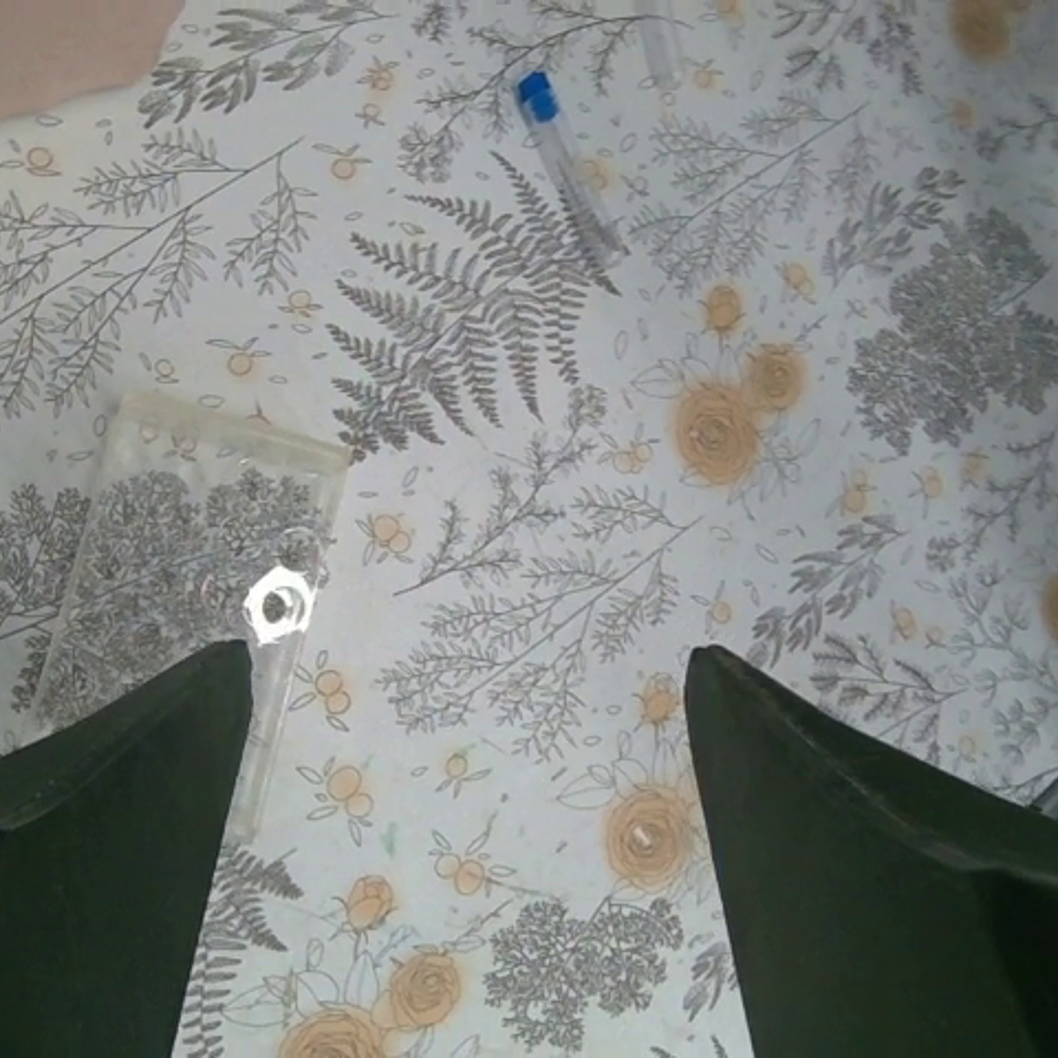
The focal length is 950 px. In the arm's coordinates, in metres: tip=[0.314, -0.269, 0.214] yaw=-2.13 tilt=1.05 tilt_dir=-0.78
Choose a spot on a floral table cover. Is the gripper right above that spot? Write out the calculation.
Floral table cover: pixel (889, 441)
Spot straight below the gripper: (273, 661)
Gap right in the picture ≈ 0.282 m
Gap up in the picture ≈ 0.103 m
Picture right, in the arm's axes = (cos(yaw), sin(yaw)) = (cos(-2.13), sin(-2.13)) = (-0.531, -0.848)
Picture up, in the arm's axes = (-sin(yaw), cos(yaw)) = (0.848, -0.531)
Move = gap right × picture right + gap up × picture up = 0.282 × (-0.531, -0.848) + 0.103 × (0.848, -0.531) = (-0.062, -0.294) m
Target = tip + move = (0.314, -0.269) + (-0.062, -0.294) = (0.252, -0.563) m
Distance to move = √((-0.062)² + (-0.294)²) = 0.300 m
Lined up (within 0.02 m)? 0.300 ≥ 0.02, so no
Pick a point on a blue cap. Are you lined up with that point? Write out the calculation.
Blue cap: pixel (534, 89)
Spot straight below the gripper: (273, 661)
Gap right in the picture ≈ 0.095 m
Gap up in the picture ≈ 0.232 m
Picture right, in the arm's axes = (cos(yaw), sin(yaw)) = (cos(-2.13), sin(-2.13)) = (-0.531, -0.848)
Picture up, in the arm's axes = (-sin(yaw), cos(yaw)) = (0.848, -0.531)
Move = gap right × picture right + gap up × picture up = 0.095 × (-0.531, -0.848) + 0.232 × (0.848, -0.531) = (0.146, -0.204) m
Target = tip + move = (0.314, -0.269) + (0.146, -0.204) = (0.460, -0.473) m
Distance to move = √(0.146² + (-0.204)²) = 0.251 m
Lined up (within 0.02 m)? 0.251 ≥ 0.02, so no
